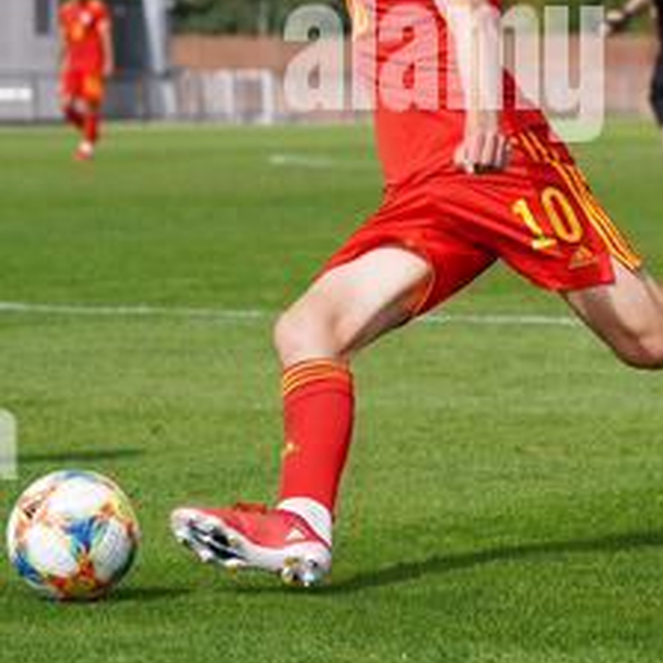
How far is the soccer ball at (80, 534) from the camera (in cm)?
657.4
